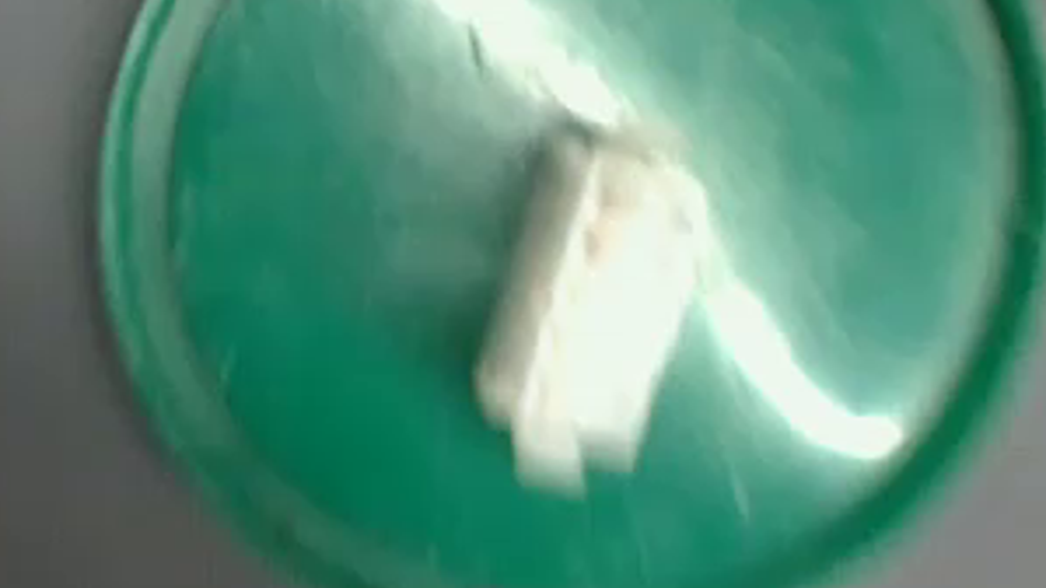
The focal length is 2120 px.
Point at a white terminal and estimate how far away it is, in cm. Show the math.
Position in the image: (589, 309)
Edges: (505, 285), (678, 340)
Size in the image = √((678 − 505)² + (340 − 285)²) = 182 px
Physical size ≈ 1.7 cm
Depth = focal length × physical size / size in the image = 2120 × 1.7 / 182 = 19.8 cm
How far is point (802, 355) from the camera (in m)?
0.21
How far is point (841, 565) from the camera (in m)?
0.22
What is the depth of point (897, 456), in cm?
21.5
